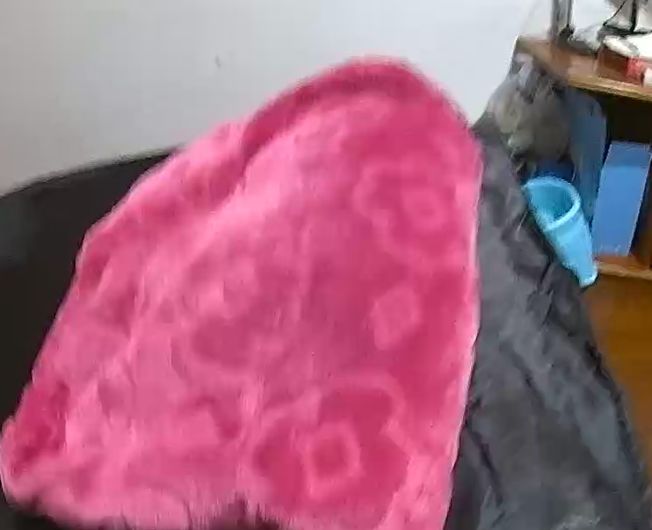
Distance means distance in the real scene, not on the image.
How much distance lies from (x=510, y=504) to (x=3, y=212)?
696 millimetres

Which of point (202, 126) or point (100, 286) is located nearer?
point (100, 286)

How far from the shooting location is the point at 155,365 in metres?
0.247

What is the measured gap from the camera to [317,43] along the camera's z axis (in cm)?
153.6

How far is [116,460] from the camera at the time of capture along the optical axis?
221 millimetres

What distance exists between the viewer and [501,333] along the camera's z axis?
1.111ft

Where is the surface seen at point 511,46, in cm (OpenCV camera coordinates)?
(54.0, -69.6, 149.3)

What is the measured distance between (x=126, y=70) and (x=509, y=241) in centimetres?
151.5

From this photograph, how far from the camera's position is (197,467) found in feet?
0.680

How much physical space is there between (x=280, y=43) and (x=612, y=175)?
995mm

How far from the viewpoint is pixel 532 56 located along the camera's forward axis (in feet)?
4.476

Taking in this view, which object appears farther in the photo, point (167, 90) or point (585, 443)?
point (167, 90)

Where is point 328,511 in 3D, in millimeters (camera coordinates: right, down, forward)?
(0, 90, 184)

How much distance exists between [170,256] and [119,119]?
1589 mm

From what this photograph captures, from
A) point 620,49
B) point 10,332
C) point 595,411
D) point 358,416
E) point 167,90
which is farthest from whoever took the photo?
point 167,90

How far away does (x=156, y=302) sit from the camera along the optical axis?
266mm

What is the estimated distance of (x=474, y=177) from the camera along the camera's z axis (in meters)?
0.312

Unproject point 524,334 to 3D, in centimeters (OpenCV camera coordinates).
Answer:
(12.9, 4.1, 33.5)

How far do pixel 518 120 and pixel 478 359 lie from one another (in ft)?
4.367

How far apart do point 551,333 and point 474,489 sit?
13.0cm

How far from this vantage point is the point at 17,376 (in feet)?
1.222

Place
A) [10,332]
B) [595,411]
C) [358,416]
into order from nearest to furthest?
[358,416] < [595,411] < [10,332]

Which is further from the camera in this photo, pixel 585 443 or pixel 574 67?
pixel 574 67
